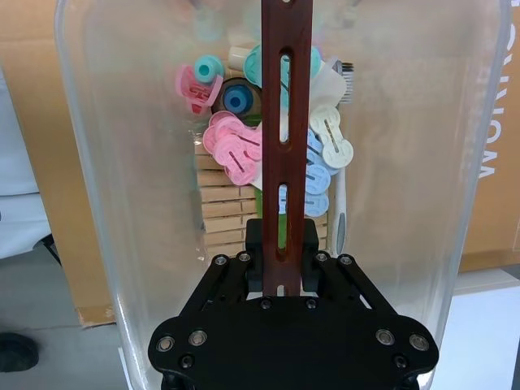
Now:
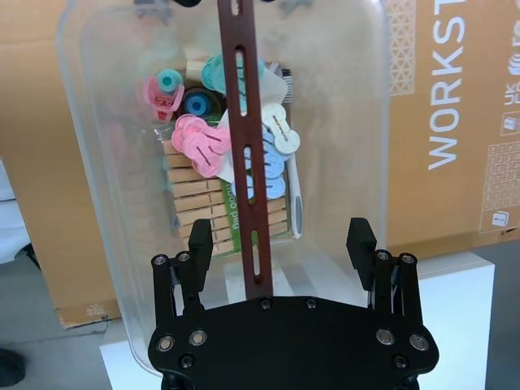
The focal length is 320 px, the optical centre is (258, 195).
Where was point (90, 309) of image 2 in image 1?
[110, 310]
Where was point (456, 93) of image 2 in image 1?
[501, 103]
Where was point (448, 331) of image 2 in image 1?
[474, 351]
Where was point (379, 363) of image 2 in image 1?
on the gripper
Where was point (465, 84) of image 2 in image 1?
[511, 94]
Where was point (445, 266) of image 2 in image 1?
[475, 284]
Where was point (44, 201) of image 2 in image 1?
[68, 200]
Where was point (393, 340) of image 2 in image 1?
on the gripper
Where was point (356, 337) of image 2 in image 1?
on the gripper
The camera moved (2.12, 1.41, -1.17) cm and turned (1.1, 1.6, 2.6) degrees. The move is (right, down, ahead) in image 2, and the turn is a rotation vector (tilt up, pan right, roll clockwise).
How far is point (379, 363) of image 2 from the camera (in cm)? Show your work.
In image 1: it moves with the camera, so can't triangulate
Depth by eye ≈ 10.0 cm
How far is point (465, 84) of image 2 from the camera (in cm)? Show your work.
In image 1: (511, 94)
Lens distortion: small
Without the rotation = (511, 94) rotated by (-1.1, -1.6, -2.6) degrees = (491, 92)
Shift in x = 491 - 465 = 26 px
Pixels from centre = 491 - 258 = 233 px
Depth = (focal length · move right - pixels from centre · move ahead) / shift = (320 · 2.12 - 233 · (-1.17)) / 26 = (678.4 - (-272.61)) / 26 = 951.01 / 26 = 36.6 cm
